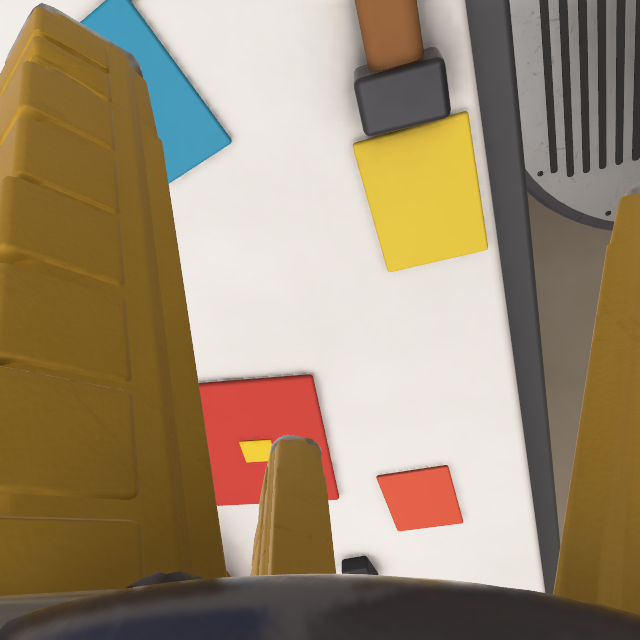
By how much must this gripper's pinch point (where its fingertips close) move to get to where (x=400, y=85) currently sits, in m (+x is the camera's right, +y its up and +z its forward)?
(0.032, 0.102, 0.136)

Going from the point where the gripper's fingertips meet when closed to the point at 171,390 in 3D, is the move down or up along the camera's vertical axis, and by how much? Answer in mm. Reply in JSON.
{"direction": "down", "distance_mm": 19}

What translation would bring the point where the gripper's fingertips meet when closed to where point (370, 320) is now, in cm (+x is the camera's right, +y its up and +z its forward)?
(2.9, -1.2, 26.1)

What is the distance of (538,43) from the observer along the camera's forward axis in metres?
0.71

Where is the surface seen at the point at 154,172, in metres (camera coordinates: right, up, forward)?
(-0.026, 0.023, 0.087)

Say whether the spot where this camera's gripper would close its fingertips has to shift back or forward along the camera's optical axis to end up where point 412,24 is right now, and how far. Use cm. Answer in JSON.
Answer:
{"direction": "forward", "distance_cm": 12.6}

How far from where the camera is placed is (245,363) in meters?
0.43

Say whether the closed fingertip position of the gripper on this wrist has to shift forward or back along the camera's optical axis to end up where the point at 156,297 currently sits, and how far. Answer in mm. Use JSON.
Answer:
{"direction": "back", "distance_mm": 65}

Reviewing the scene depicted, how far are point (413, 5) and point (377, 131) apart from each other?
58 mm

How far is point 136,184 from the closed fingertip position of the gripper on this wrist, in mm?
65

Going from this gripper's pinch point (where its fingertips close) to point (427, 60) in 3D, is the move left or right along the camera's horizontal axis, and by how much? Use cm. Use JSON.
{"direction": "right", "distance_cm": 4.4}

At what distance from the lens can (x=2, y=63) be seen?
300 millimetres

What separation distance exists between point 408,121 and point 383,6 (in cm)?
5.3

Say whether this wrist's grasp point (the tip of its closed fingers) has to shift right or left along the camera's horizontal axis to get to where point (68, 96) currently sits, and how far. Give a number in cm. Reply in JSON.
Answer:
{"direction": "left", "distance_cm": 4.3}

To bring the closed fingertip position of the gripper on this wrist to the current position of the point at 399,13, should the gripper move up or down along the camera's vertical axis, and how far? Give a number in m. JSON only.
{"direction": "up", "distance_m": 0.130}

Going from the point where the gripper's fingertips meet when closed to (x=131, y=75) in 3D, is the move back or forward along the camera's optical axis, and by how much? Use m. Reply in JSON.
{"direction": "back", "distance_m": 0.036}

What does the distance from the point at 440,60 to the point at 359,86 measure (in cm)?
4.0

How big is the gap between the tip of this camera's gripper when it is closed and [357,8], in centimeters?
18.5

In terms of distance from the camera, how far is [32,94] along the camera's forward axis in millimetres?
74

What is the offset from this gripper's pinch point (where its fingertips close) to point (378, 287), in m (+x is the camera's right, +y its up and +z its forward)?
(0.032, 0.011, 0.243)
